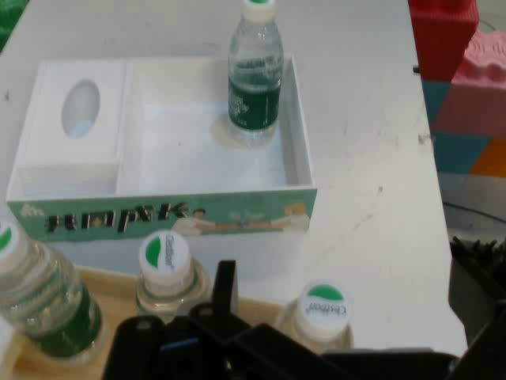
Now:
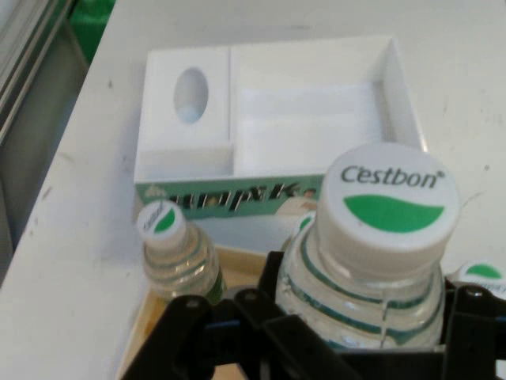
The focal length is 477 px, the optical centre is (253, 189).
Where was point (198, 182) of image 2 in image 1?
[78, 201]
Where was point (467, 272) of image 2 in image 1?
[308, 294]
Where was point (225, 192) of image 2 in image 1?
[109, 212]
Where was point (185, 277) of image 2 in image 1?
[32, 304]
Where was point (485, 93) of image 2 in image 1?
[385, 117]
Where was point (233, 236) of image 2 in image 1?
[121, 258]
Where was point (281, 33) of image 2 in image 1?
[191, 51]
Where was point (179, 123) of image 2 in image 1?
[64, 138]
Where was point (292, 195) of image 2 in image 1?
[182, 215]
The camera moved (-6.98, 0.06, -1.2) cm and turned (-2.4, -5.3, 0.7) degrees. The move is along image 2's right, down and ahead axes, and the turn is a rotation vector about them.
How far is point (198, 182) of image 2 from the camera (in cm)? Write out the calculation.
Match in image 1: (78, 201)
Lens distortion: small
With the camera's turn undone = (78, 201) rotated by (2.4, 5.3, -0.7) degrees = (127, 183)
Shift in x = 127 - 198 = -71 px
Pixels from centre = 127 - 253 = -126 px
Depth = (focal length × move right - pixels from centre × move ahead) / shift = (477 × (-6.98) - (-126) × (-1.2)) / (-71) = (-3329.46 - 151.2) / (-71) = -3480.66 / (-71) = 49.0 cm
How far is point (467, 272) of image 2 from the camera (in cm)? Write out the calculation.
Match in image 1: (308, 294)
Lens distortion: small
With the camera's turn undone = (308, 294) rotated by (2.4, 5.3, -0.7) degrees = (354, 274)
Shift in x = 354 - 467 = -113 px
Pixels from centre = 354 - 253 = 101 px
Depth = (focal length × move right - pixels from centre × move ahead) / shift = (477 × (-6.98) - 101 × (-1.2)) / (-113) = (-3329.46 - (-121.2)) / (-113) = -3208.26 / (-113) = 28.4 cm
